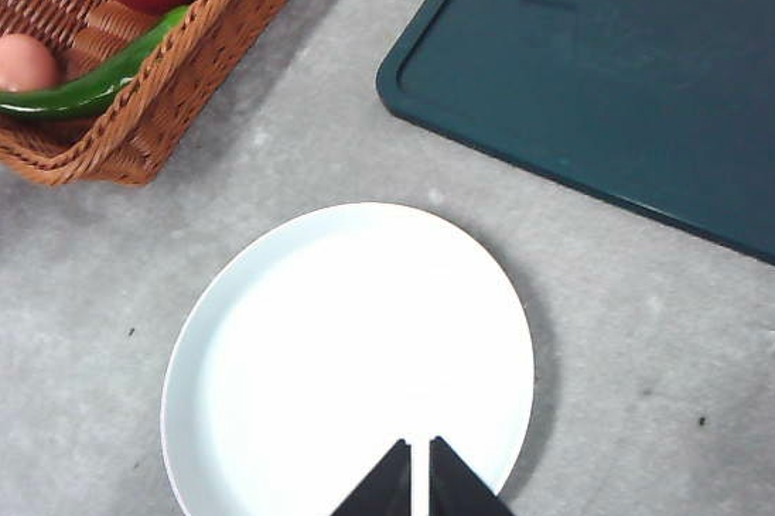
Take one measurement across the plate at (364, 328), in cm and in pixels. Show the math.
Actual span ≈ 18.4 cm
Edges: (163, 398), (532, 378)
Span in the image = √((532 - 163)² + (398 - 378)²) = 370 px
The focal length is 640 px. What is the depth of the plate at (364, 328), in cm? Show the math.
Distance = focal length · actual span / span in the image = 640 · 18.4 / 370 = 31.8 cm
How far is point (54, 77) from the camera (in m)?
0.435
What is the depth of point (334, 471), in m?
0.301
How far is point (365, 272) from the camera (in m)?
0.332
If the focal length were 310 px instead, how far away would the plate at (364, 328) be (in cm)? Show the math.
Distance = focal length · actual span / span in the image = 310 · 18.4 / 370 = 15.4 cm
